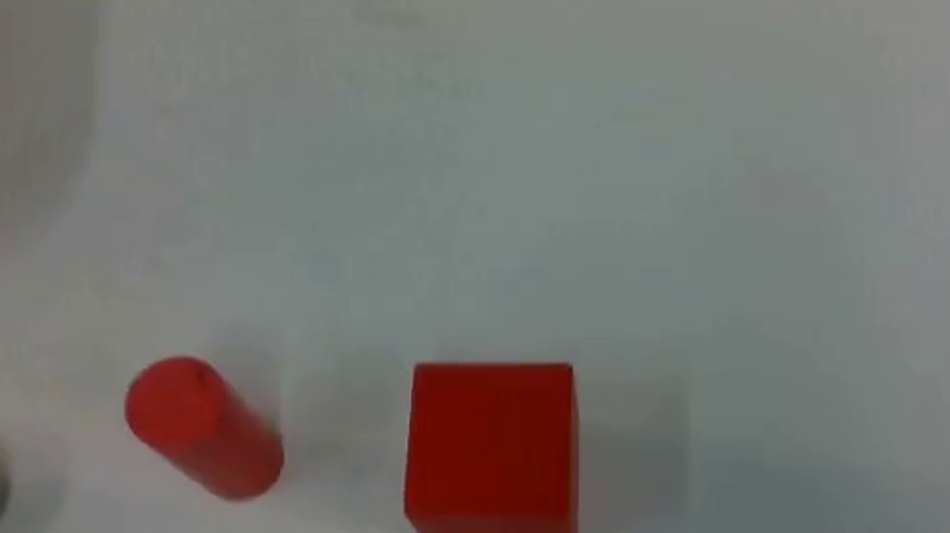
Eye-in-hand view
Someone sees this photo directly on a screen. Which half, left or right, should they look at to find the cylinder at (200, 429)?
Answer:
Left.
Is a rightward move in the image the correct choice for getting from the cylinder at (200, 429) to the red cube at (490, 457)?
Answer:
Yes.
